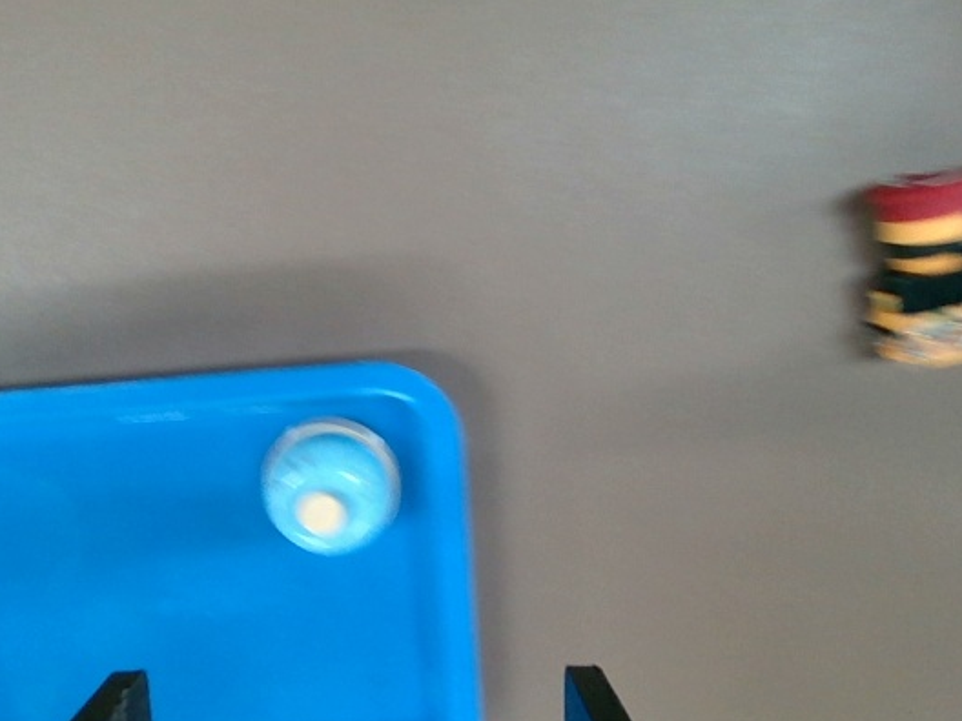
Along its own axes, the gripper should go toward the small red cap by 21.4 centimetres right and 13.7 centimetres up.
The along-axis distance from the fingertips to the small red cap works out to 12.8 centimetres.
